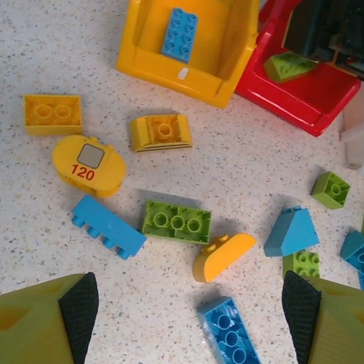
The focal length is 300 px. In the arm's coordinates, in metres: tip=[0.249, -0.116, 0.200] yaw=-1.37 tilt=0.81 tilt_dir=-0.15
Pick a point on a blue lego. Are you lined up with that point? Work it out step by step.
Blue lego: at (179, 34)
Going straight down, the gripper lands at: (120, 274)
Error right in the image ~ 0.044 m
Error up in the image ~ 0.254 m
Image right, in the arm's axes = (cos(yaw), sin(yaw)) = (cos(-1.37), sin(-1.37)) = (0.199, -0.980)
Image up, in the arm's axes = (-sin(yaw), cos(yaw)) = (0.980, 0.199)
Move = error right * image right + error up * image up = 0.044 * (0.199, -0.980) + 0.254 * (0.980, 0.199) = (0.258, 0.007) m
Target = tip + move = (0.249, -0.116) + (0.258, 0.007) = (0.507, -0.109) m
Distance to move = sqrt(0.258**2 + 0.007**2) = 0.258 m
Lined up (within 0.02 m)? 0.258 >= 0.02, so no
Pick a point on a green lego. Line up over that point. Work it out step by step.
Green lego: at (176, 220)
Going straight down, the gripper lands at: (120, 274)
Error right in the image ~ 0.046 m
Error up in the image ~ 0.048 m
Image right, in the arm's axes = (cos(yaw), sin(yaw)) = (cos(-1.37), sin(-1.37)) = (0.199, -0.980)
Image up, in the arm's axes = (-sin(yaw), cos(yaw)) = (0.980, 0.199)
Move = error right * image right + error up * image up = 0.046 * (0.199, -0.980) + 0.048 * (0.980, 0.199) = (0.056, -0.036) m
Target = tip + move = (0.249, -0.116) + (0.056, -0.036) = (0.305, -0.152) m
Distance to move = sqrt(0.056**2 + (-0.036)**2) = 0.067 m
Lined up to begin with (within 0.02 m)? 0.067 >= 0.02, so no
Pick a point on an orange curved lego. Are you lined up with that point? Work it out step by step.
Orange curved lego: at (222, 255)
Going straight down, the gripper lands at: (120, 274)
Error right in the image ~ 0.086 m
Error up in the image ~ 0.016 m
Image right, in the arm's axes = (cos(yaw), sin(yaw)) = (cos(-1.37), sin(-1.37)) = (0.199, -0.980)
Image up, in the arm's axes = (-sin(yaw), cos(yaw)) = (0.980, 0.199)
Move = error right * image right + error up * image up = 0.086 * (0.199, -0.980) + 0.016 * (0.980, 0.199) = (0.033, -0.081) m
Target = tip + move = (0.249, -0.116) + (0.033, -0.081) = (0.282, -0.197) m
Distance to move = sqrt(0.033**2 + (-0.081)**2) = 0.087 m
Lined up (within 0.02 m)? 0.087 >= 0.02, so no
